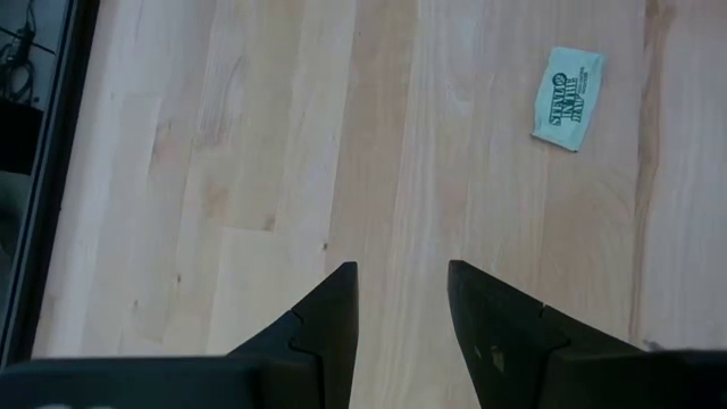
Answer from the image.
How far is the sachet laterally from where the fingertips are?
11 cm to the right
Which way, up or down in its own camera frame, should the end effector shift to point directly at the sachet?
Up
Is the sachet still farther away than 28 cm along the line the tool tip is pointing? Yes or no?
No
